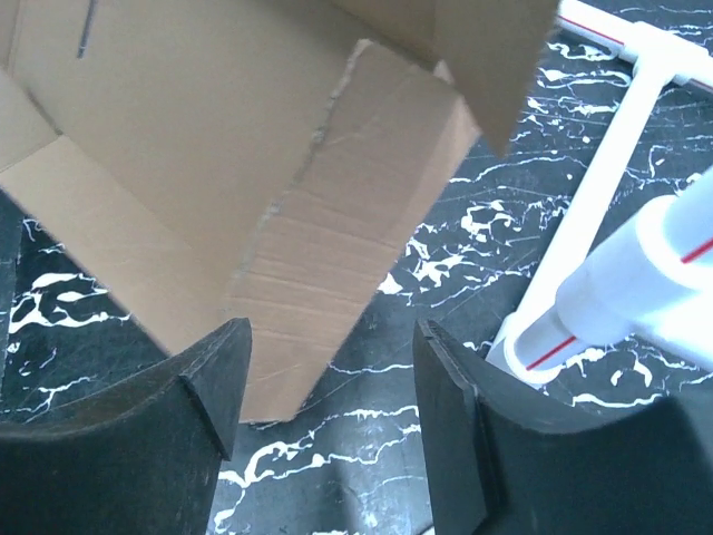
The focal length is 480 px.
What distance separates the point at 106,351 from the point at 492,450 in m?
0.29

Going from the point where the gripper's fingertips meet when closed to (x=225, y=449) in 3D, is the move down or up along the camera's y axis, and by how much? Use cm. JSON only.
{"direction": "down", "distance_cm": 2.6}

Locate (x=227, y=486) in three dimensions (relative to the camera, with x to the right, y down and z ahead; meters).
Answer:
(-0.072, 0.122, 0.265)

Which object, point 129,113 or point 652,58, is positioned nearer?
point 129,113

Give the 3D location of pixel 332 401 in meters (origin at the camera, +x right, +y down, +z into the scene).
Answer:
(-0.015, 0.082, 0.293)

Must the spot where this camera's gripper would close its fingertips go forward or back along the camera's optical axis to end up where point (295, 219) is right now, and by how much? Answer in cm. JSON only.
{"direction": "forward", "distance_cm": 2.1}

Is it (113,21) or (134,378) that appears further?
(113,21)

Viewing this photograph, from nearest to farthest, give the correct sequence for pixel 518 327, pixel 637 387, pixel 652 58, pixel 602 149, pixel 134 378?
pixel 134 378
pixel 518 327
pixel 637 387
pixel 602 149
pixel 652 58

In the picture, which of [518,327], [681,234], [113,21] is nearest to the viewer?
[681,234]

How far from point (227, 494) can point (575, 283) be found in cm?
21.0

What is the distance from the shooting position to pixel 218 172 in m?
0.26

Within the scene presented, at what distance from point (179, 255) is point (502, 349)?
0.636 ft

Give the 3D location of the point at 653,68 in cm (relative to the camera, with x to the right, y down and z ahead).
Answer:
(26.7, -17.9, 43.3)

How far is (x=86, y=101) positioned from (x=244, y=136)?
14.3cm

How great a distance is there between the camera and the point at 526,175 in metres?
0.39

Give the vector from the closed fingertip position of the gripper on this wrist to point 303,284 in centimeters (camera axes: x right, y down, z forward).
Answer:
(-1.2, -1.2, 4.1)

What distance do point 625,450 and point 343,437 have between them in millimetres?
257

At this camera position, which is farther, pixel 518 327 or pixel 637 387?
pixel 637 387

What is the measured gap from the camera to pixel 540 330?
0.23 m

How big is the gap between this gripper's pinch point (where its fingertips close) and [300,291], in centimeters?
4.6

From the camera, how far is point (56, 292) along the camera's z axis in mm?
310

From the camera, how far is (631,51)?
17.94 inches

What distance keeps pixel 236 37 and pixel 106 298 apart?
0.601 ft

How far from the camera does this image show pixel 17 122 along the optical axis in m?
0.33

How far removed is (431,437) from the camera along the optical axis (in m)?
0.12

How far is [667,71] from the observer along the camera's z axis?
43.3cm

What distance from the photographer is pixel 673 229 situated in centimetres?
14.6
